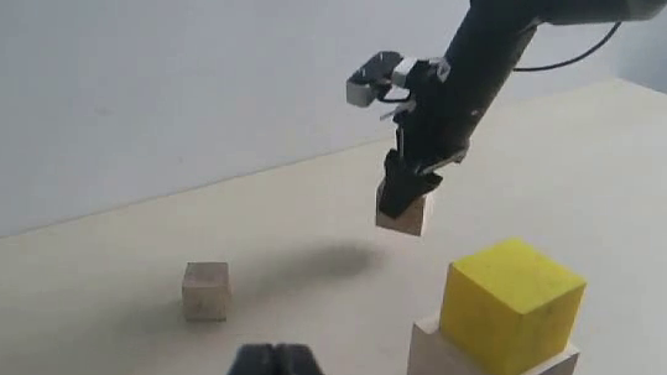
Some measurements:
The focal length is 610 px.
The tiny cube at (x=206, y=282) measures 44 millimetres across.
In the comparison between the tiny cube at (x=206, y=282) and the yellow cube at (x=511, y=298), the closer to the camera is the yellow cube.
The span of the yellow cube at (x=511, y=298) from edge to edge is 89 millimetres.
